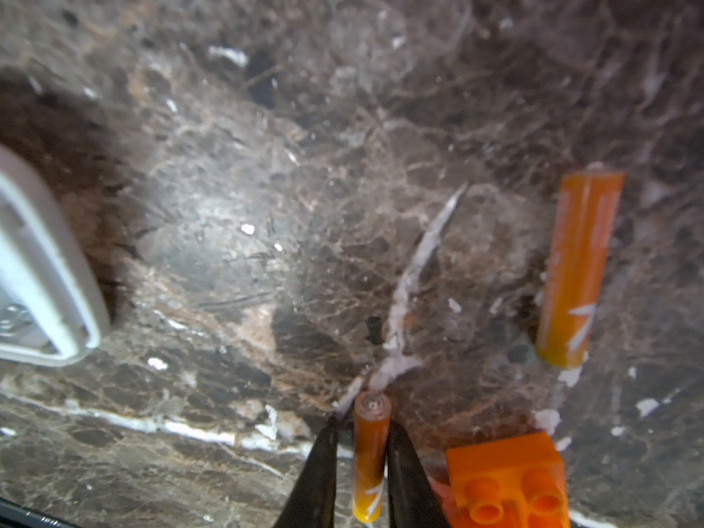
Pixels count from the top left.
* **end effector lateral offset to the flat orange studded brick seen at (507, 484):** Right by 4 cm
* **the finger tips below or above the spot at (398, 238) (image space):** Below
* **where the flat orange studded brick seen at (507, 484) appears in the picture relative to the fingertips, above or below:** Below
